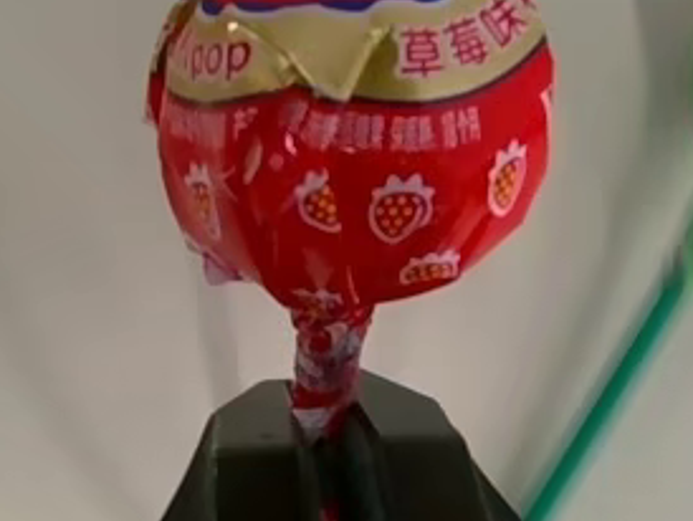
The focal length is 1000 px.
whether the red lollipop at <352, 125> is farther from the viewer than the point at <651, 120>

no

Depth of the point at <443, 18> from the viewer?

The depth is 8.0 cm.

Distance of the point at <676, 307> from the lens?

That's 15.3 cm.

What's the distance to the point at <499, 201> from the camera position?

That's 8.0 cm.

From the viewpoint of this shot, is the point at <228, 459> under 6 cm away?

no

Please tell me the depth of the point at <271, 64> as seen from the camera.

About 7.7 cm from the camera.

